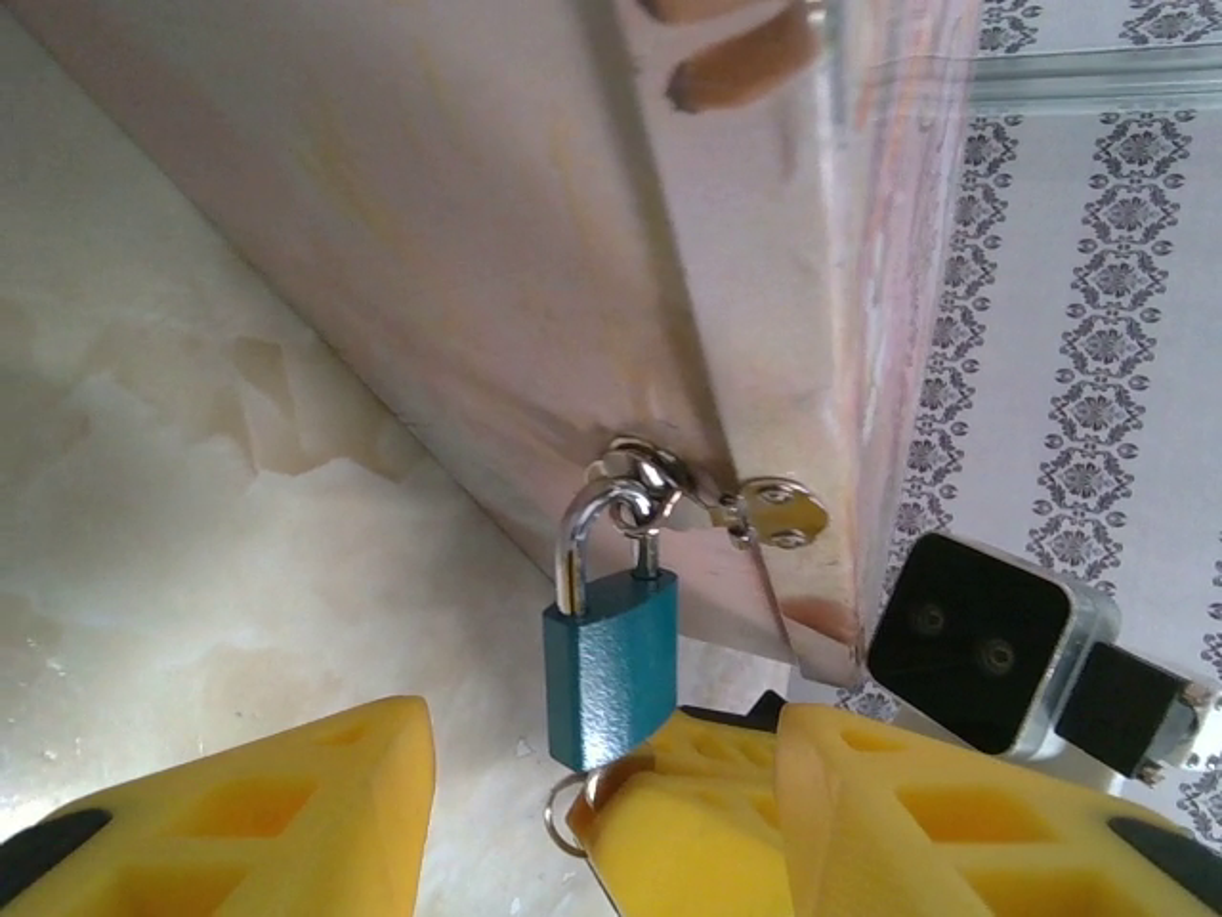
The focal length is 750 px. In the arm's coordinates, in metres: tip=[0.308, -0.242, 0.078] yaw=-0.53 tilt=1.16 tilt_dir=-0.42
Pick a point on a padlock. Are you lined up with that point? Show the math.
Padlock: at (611, 660)
Where the gripper would land if lowered vertically: (233, 621)
Error right in the image ≈ 0.017 m
Error up in the image ≈ -0.001 m
Image right, in the arm's axes = (cos(yaw), sin(yaw)) = (cos(-0.53), sin(-0.53)) = (0.863, -0.506)
Image up, in the arm's axes = (-sin(yaw), cos(yaw)) = (0.506, 0.863)
Move = error right × image right + error up × image up = 0.017 × (0.863, -0.506) + (-0.001) × (0.506, 0.863) = (0.014, -0.009) m
Goal = tip + move = (0.308, -0.242) + (0.014, -0.009) = (0.322, -0.251) m
Distance to move = √(0.014² + (-0.009)²) = 0.017 m
Lined up (within 0.02 m)? 0.017 < 0.02, so yes
